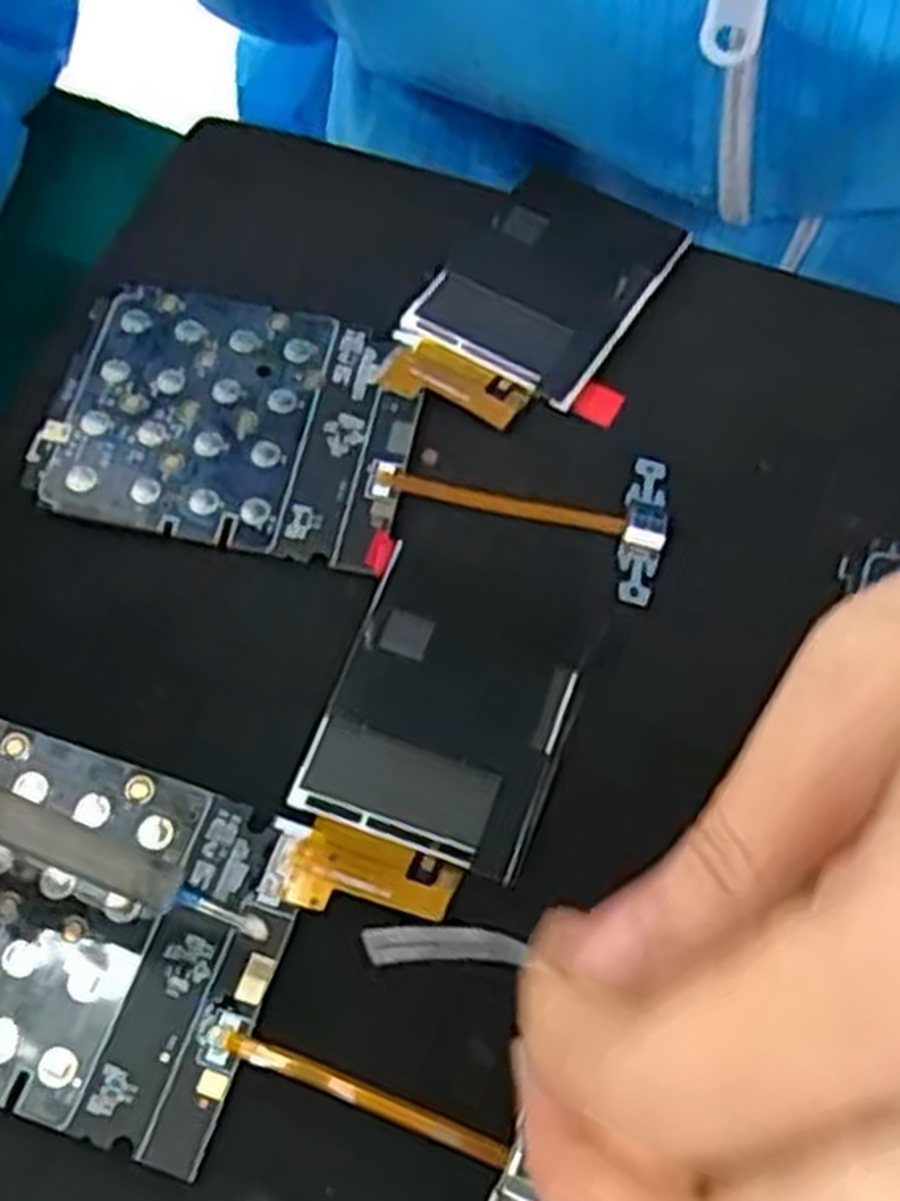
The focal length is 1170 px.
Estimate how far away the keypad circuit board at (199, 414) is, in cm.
25.2
